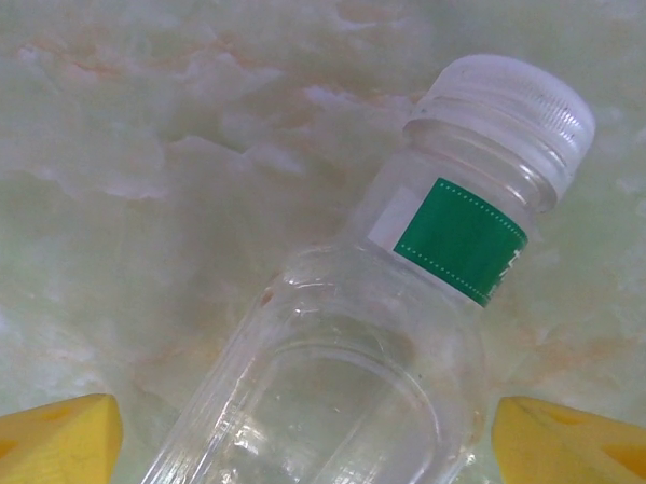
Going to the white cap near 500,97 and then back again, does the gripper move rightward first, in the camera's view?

yes

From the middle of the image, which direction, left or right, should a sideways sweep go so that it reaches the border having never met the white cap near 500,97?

left

